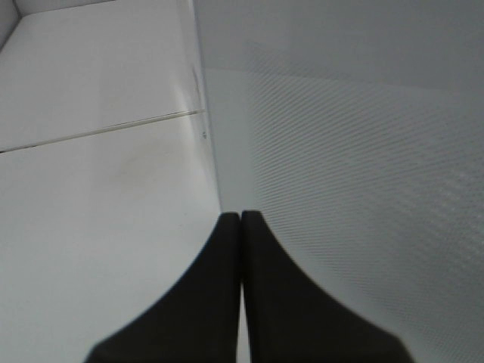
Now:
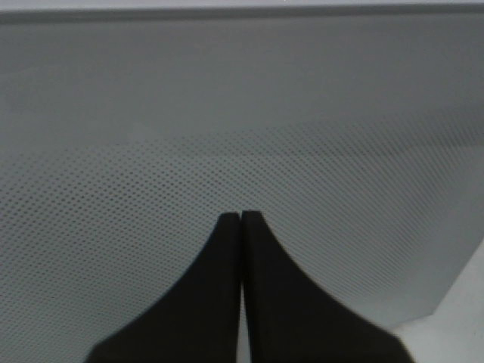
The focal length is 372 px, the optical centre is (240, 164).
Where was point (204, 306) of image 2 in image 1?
on the gripper
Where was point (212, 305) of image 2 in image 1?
on the gripper
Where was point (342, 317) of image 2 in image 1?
on the gripper
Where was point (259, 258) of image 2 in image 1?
on the gripper
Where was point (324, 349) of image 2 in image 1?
on the gripper
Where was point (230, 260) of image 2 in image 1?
on the gripper
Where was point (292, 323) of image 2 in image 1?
on the gripper
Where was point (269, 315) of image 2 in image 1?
on the gripper
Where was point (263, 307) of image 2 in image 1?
on the gripper
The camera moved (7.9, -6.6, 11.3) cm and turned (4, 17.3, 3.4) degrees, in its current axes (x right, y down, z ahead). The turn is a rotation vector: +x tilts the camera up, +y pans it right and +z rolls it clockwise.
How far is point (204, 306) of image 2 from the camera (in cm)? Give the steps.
Match in image 1: it moves with the camera, so can't triangulate
Estimated depth ≈ 6.8 cm
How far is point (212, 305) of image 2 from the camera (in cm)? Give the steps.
Match in image 1: it moves with the camera, so can't triangulate
Estimated depth ≈ 6.9 cm
